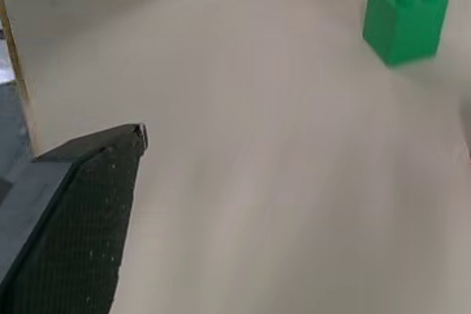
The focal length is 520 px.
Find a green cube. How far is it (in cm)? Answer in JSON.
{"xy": [406, 5], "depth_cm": 26.2}
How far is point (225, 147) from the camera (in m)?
0.237
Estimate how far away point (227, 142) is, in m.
0.239
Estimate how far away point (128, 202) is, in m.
0.093
